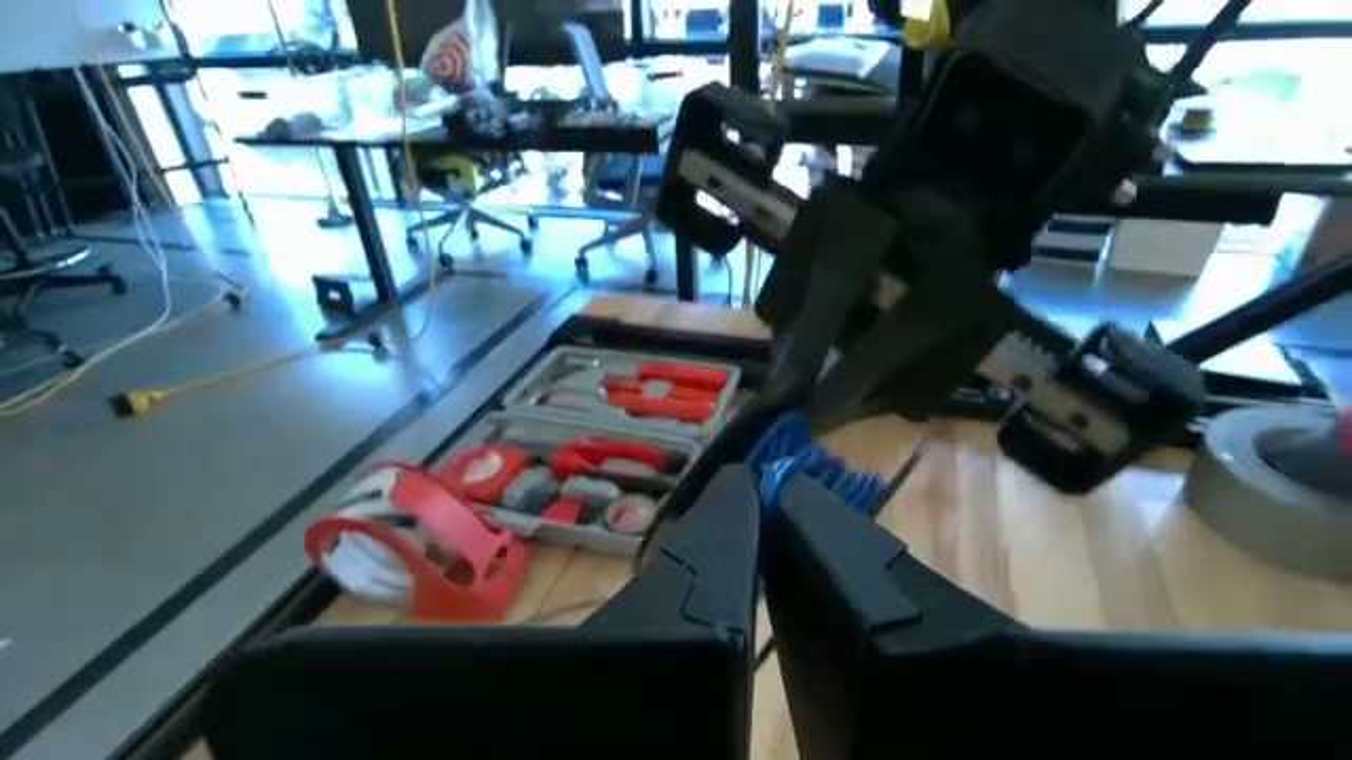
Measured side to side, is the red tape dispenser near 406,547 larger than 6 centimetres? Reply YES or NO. YES.
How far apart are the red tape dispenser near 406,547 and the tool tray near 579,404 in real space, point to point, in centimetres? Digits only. 24.2
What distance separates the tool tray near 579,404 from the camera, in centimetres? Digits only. 63.5
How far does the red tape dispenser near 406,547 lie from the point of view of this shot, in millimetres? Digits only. 420
